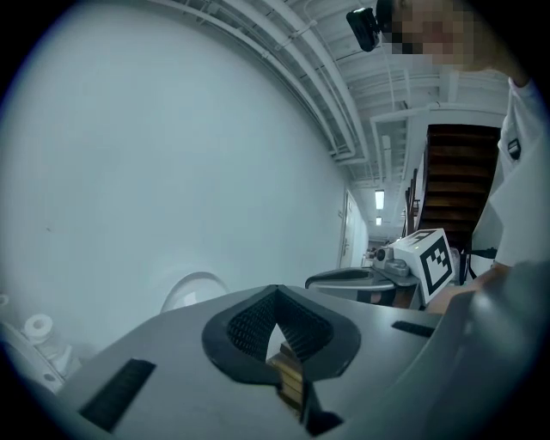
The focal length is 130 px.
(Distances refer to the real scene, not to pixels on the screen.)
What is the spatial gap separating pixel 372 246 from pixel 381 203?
2471 mm

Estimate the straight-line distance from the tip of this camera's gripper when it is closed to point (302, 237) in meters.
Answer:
1.045

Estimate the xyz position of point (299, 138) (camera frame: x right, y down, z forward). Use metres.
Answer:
(0.229, -0.789, 1.115)

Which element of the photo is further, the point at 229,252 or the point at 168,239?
the point at 229,252

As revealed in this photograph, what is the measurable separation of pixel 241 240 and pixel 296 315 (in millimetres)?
636

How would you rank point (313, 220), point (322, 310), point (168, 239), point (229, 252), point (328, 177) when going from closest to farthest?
point (322, 310) < point (168, 239) < point (229, 252) < point (313, 220) < point (328, 177)

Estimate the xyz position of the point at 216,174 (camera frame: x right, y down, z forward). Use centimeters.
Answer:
(-28.7, -22.2, 57.5)

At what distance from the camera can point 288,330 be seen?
82 mm

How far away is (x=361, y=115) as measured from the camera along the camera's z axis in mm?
1094

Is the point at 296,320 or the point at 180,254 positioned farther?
the point at 180,254

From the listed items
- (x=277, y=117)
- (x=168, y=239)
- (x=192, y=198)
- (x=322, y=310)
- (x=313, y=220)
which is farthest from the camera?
(x=313, y=220)

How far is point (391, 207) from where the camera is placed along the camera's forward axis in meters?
3.180

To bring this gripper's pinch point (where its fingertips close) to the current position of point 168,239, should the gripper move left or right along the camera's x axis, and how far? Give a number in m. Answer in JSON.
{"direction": "left", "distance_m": 0.433}

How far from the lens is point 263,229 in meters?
0.791

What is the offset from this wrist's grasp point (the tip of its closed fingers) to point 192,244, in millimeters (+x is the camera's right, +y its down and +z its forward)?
(-365, 48, 385)

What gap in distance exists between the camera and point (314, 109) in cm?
104.4

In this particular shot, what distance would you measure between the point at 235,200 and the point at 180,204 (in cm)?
26.3

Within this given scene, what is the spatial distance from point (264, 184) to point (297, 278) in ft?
2.731

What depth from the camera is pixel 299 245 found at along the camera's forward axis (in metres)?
1.086

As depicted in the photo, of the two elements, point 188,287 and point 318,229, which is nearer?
point 188,287

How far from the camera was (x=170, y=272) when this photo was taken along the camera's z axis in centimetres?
41.9

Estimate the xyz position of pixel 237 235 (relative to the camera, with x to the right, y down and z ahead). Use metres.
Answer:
(-0.199, 0.080, 0.662)

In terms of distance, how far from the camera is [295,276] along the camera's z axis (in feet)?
3.420

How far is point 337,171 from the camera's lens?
1883mm

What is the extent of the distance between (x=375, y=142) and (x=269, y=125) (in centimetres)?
142.2

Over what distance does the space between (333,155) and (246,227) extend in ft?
5.802

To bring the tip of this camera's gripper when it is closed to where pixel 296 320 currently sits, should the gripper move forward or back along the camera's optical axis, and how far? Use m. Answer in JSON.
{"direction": "back", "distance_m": 0.035}
